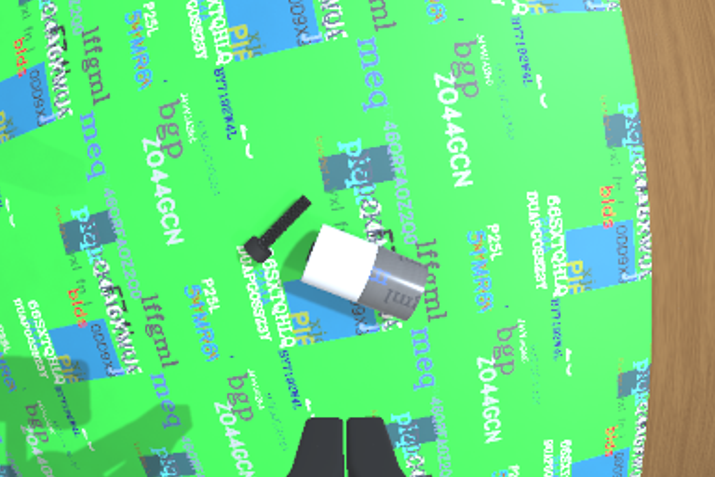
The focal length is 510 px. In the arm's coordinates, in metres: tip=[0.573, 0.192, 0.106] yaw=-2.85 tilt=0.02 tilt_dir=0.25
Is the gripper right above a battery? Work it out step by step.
Battery: at (365, 272)
Going straight down, the gripper lands at: (349, 293)
Gap right in the image ~ 0.009 m
Gap up in the image ~ 0.012 m
Image right, in the arm's axes = (cos(yaw), sin(yaw)) = (cos(-2.85), sin(-2.85)) = (-0.958, -0.287)
Image up, in the arm's axes = (-sin(yaw), cos(yaw)) = (0.287, -0.958)
Move = gap right * image right + gap up * image up = 0.009 * (-0.958, -0.287) + 0.012 * (0.287, -0.958) = (-0.005, -0.014) m
Target = tip + move = (0.573, 0.192) + (-0.005, -0.014) = (0.568, 0.178) m
Distance to move = sqrt((-0.005)**2 + (-0.014)**2) = 0.015 m
Lined up (within 0.02 m)? 0.015 < 0.02, so yes
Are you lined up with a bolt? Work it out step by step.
Bolt: at (274, 231)
Going straight down, the gripper lands at: (349, 293)
Gap right in the image ~ -0.040 m
Gap up in the image ~ 0.031 m
Image right, in the arm's axes = (cos(yaw), sin(yaw)) = (cos(-2.85), sin(-2.85)) = (-0.958, -0.287)
Image up, in the arm's axes = (-sin(yaw), cos(yaw)) = (0.287, -0.958)
Move = gap right * image right + gap up * image up = -0.040 * (-0.958, -0.287) + 0.031 * (0.287, -0.958) = (0.047, -0.018) m
Target = tip + move = (0.573, 0.192) + (0.047, -0.018) = (0.620, 0.174) m
Distance to move = sqrt(0.047**2 + (-0.018)**2) = 0.050 m
Lined up (within 0.02 m)? 0.050 >= 0.02, so no
